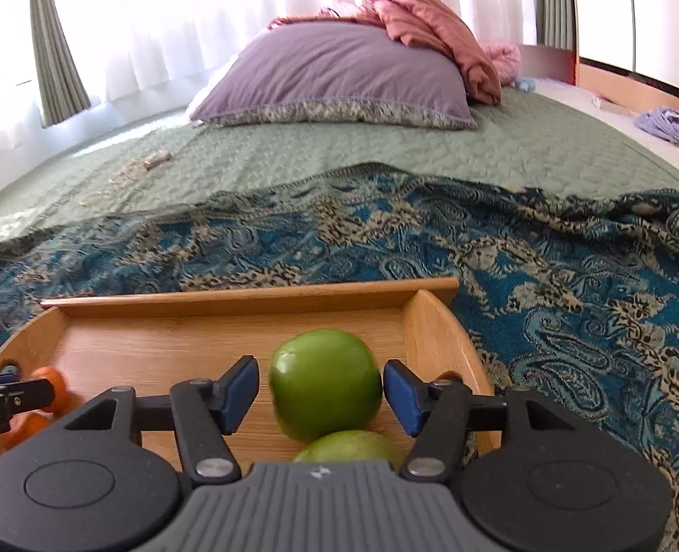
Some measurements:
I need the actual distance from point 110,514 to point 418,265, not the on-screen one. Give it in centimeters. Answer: Approx. 28.8 cm.
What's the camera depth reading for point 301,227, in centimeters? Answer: Approx. 37.4 cm.
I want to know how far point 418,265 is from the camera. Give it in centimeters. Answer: Approx. 30.3 cm.
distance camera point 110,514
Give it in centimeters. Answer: Approx. 3.8 cm.
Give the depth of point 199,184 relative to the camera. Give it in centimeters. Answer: Approx. 52.0 cm.
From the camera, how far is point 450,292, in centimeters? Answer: Approx. 24.7 cm.
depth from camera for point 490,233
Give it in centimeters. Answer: Approx. 32.8 cm.
